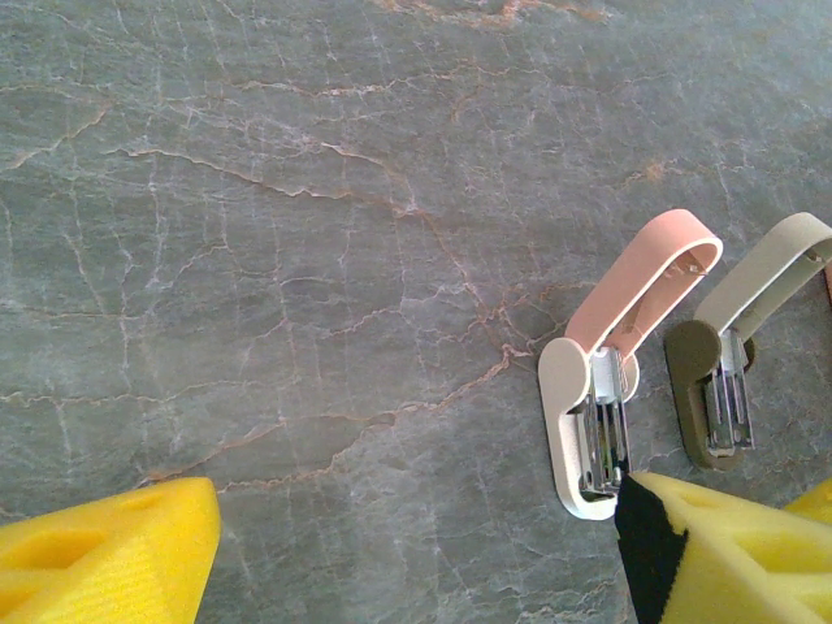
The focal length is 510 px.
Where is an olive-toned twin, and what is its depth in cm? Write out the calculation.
Pixel: (698, 391)
Endpoints: (684, 447), (781, 221)
Span in the image = √((781 − 684)² + (447 − 221)²) = 246 px
Actual span ≈ 10.1 cm
Distance from the camera = focal length × actual span / span in the image = 510 × 10.1 / 246 = 20.9 cm
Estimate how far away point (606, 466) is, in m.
0.181
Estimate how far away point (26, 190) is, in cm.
14.1
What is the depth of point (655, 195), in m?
0.268
